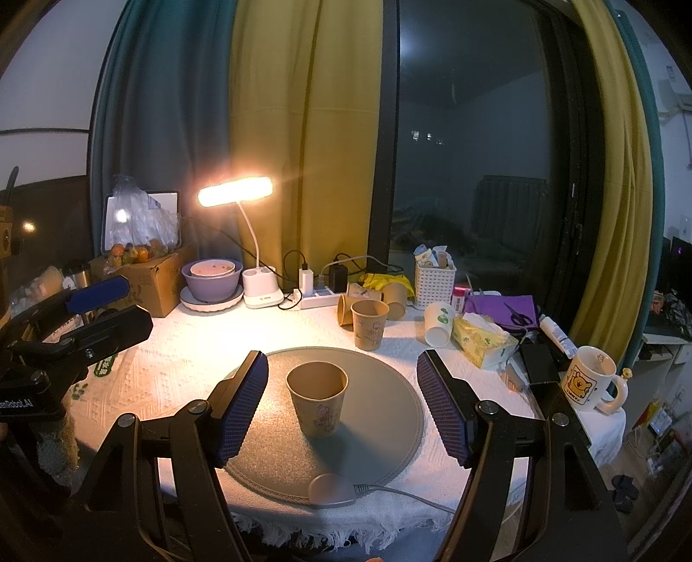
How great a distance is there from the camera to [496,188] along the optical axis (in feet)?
2.677

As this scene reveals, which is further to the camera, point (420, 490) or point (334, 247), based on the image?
point (334, 247)

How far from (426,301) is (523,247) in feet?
2.153

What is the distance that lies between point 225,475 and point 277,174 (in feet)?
1.971

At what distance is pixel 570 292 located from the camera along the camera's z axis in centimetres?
85.0

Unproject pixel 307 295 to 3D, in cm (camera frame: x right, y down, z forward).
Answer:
(-8.9, 3.3, 67.1)

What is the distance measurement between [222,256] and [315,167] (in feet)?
1.166

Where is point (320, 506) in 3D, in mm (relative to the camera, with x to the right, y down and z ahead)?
(-23, 233, 203)

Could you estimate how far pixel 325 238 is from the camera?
26.99 inches

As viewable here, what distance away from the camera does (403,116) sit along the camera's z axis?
0.657m

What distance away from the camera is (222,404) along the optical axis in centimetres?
7.5

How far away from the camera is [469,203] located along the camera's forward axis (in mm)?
809

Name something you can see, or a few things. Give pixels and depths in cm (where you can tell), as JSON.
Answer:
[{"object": "paper cup", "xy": [318, 400]}, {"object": "tabletop", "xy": [182, 359], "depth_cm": 41.3}, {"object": "round grey mat", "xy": [381, 389], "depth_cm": 39.4}]

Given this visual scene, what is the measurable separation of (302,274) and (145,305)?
0.409 meters

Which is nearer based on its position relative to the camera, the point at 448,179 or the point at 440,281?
the point at 440,281

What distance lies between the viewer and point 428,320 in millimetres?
522

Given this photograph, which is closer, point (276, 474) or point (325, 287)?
point (276, 474)

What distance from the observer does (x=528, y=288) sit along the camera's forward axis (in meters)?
1.020
